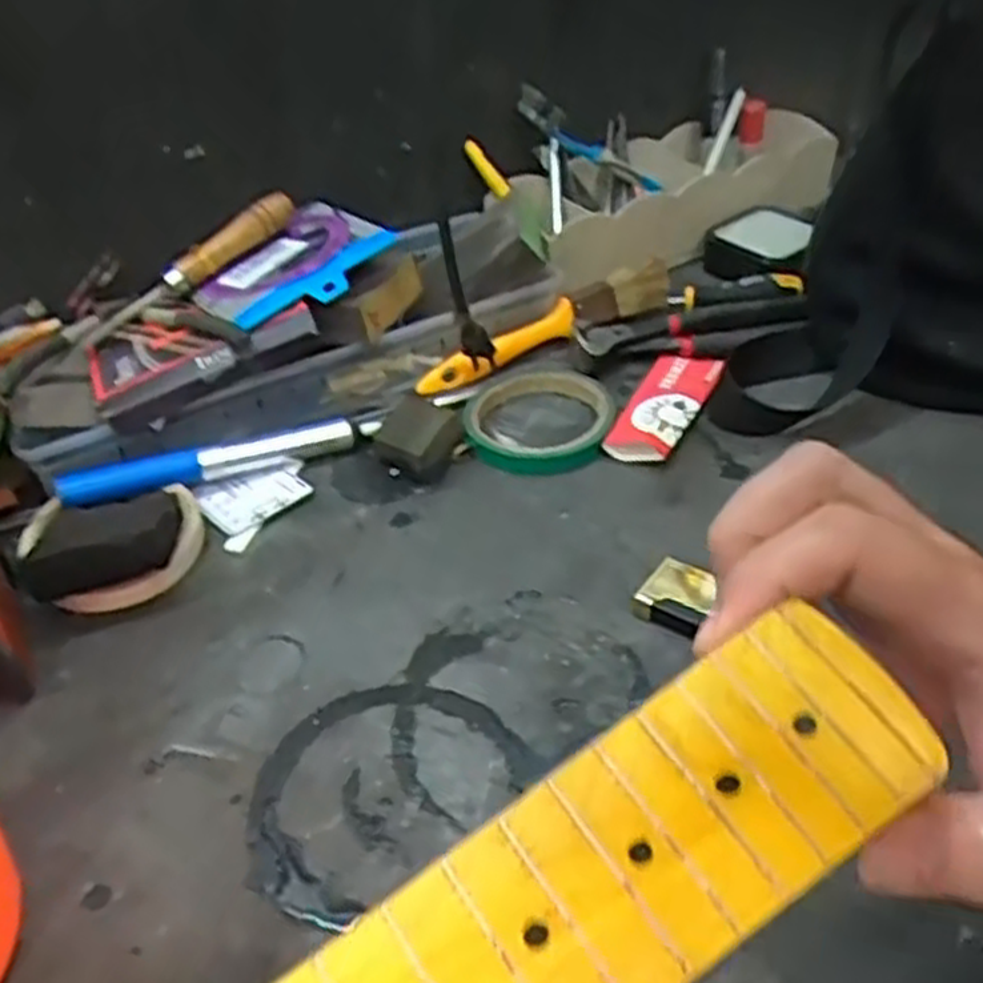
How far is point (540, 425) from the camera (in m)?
0.59
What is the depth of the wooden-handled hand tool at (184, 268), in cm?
60.3
